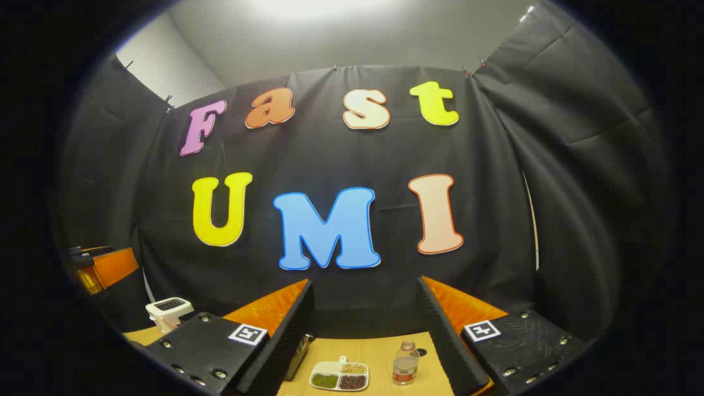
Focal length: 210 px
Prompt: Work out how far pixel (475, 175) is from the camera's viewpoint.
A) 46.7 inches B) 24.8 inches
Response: B)

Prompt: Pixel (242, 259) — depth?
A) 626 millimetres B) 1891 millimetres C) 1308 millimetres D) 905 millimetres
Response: A)

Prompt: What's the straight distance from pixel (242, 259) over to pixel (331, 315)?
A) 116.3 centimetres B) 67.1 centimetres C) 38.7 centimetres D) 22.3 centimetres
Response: C)

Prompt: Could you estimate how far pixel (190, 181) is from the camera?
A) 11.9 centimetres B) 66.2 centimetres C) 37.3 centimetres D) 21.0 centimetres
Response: B)

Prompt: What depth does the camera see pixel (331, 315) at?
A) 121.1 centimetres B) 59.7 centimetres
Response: B)

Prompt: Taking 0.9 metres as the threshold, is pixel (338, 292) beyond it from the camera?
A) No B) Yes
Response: A)

